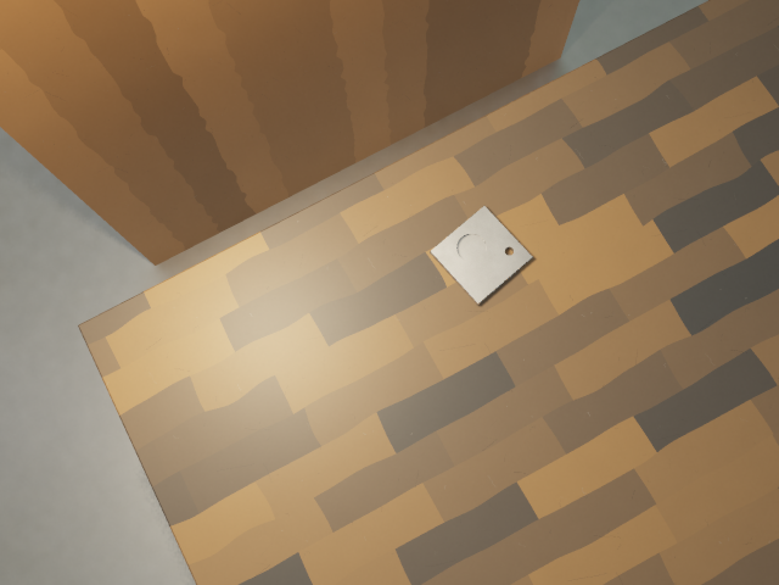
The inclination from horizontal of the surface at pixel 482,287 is 0 deg.
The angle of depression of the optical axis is 77 deg.
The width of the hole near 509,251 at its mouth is 11 mm.
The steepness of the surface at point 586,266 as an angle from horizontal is 0 deg.
